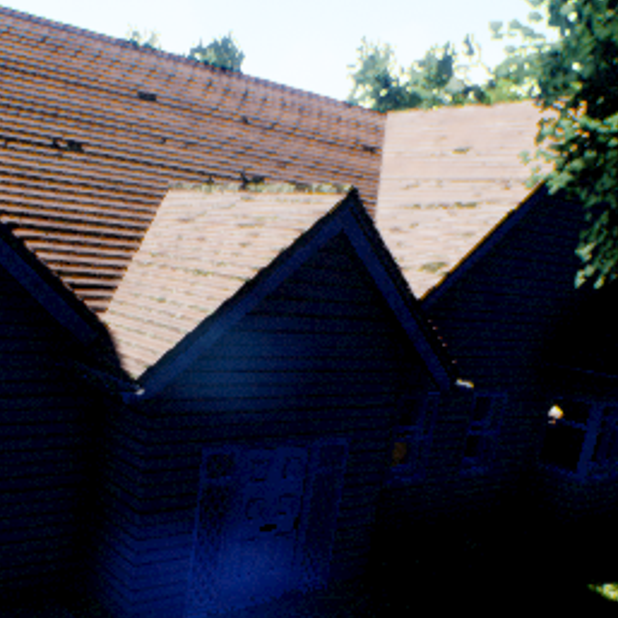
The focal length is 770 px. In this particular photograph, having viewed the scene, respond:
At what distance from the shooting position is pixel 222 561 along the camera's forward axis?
9.50m

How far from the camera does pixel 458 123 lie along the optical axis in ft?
56.2

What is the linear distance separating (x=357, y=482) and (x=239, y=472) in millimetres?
2225

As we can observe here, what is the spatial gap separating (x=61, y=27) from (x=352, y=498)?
918cm

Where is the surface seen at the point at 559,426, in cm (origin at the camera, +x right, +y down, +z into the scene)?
(638, 319, 2070)

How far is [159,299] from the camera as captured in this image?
8887 millimetres

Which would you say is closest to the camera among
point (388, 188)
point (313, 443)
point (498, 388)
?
point (313, 443)

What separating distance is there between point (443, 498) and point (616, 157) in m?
6.47

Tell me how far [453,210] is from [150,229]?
569cm

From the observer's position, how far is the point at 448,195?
1470cm

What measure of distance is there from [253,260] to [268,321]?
3.21 feet

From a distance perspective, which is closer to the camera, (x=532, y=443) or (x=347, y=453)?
(x=347, y=453)

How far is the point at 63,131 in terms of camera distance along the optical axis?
11494mm

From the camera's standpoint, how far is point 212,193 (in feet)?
36.1

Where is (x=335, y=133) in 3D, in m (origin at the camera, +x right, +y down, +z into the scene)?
(0.42, -3.40, 16.86)

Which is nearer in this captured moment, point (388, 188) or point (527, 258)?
point (527, 258)

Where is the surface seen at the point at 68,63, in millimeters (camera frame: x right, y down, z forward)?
(-3915, -3815, 12932)

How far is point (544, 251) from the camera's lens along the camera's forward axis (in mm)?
15157

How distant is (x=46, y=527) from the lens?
8.95 m

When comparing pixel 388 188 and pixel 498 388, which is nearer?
pixel 498 388

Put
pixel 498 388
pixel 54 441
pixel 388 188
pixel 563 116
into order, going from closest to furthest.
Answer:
pixel 54 441
pixel 563 116
pixel 498 388
pixel 388 188

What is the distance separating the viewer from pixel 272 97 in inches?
647

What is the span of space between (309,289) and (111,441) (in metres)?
3.06
